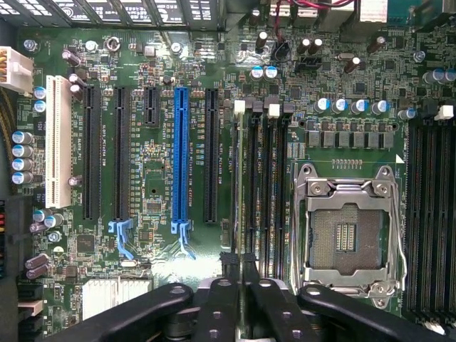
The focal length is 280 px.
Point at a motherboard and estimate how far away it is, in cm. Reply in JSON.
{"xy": [186, 147], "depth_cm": 19.0}
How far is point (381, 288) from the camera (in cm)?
19.7
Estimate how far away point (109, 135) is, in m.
0.196
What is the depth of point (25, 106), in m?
0.194
